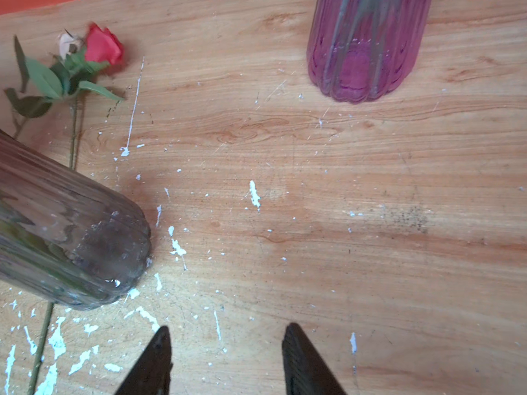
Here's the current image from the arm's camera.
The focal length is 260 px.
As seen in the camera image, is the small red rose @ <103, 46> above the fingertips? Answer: Yes
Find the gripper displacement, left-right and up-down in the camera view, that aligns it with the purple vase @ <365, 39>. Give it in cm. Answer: Right: 12.4 cm, up: 9.1 cm
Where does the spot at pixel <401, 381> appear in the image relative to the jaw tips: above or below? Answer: Below
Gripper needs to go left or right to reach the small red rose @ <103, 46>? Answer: Left
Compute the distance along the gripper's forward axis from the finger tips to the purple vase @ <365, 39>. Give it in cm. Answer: Roughly 20.0 cm
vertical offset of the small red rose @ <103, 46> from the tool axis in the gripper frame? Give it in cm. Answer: Up: 8.4 cm
